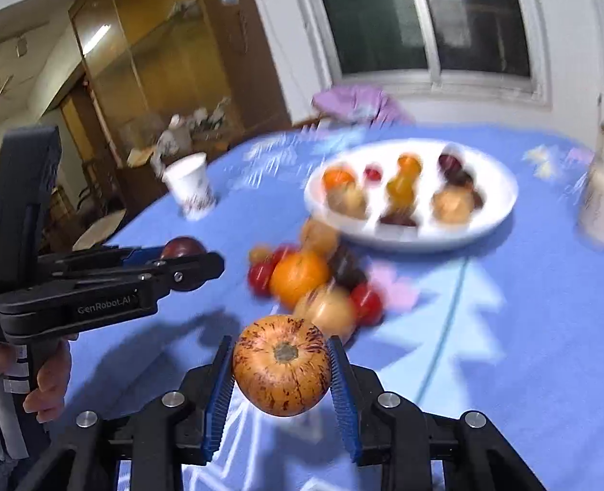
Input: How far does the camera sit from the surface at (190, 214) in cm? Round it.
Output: 45 centimetres.
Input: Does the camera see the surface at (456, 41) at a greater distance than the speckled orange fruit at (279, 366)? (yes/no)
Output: Yes.
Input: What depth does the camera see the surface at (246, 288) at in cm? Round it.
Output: 29 centimetres.
